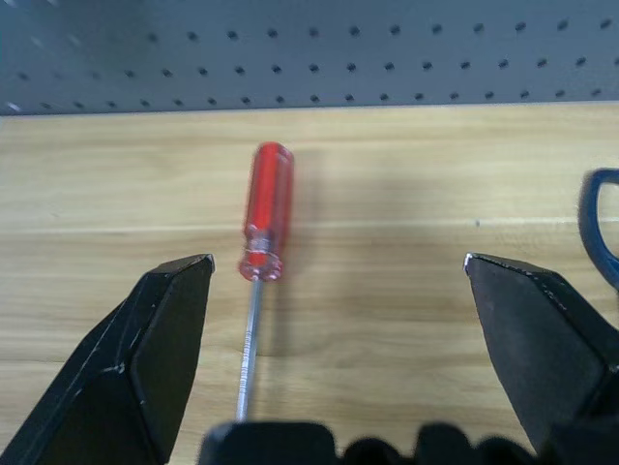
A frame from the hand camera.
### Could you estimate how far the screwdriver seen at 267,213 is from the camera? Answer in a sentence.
The range from the camera to the screwdriver seen at 267,213 is 205 mm.

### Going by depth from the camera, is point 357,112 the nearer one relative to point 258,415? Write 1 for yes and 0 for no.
0

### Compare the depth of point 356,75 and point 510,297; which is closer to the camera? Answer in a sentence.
Of point 356,75 and point 510,297, nearest the camera position is point 510,297.

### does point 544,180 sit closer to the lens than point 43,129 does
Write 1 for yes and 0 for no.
1

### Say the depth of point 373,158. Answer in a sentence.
The z-distance from the camera to point 373,158 is 244 mm.

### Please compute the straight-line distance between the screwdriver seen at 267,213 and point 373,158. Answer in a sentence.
The distance separating the screwdriver seen at 267,213 and point 373,158 is roughly 84 mm.

